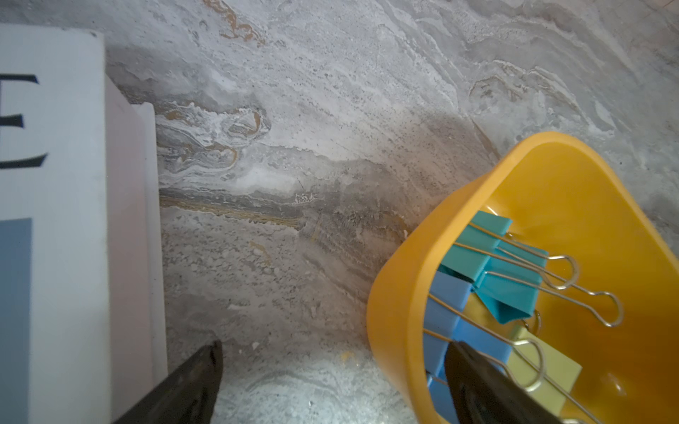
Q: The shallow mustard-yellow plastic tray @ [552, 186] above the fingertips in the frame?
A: Yes.
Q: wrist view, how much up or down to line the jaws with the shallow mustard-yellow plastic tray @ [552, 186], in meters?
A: To line the gripper up with the shallow mustard-yellow plastic tray in its own frame, it must move 0.040 m up.
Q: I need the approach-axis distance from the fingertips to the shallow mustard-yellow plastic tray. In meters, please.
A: In the gripper's forward direction, the gap from the tips to the shallow mustard-yellow plastic tray measures 0.065 m.
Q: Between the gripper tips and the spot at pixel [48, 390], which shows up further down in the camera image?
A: The spot at pixel [48, 390] is further down in the camera image.
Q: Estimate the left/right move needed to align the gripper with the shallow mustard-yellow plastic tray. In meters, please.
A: The lateral offset of the shallow mustard-yellow plastic tray from the gripper fingertips is 0.124 m to the right.
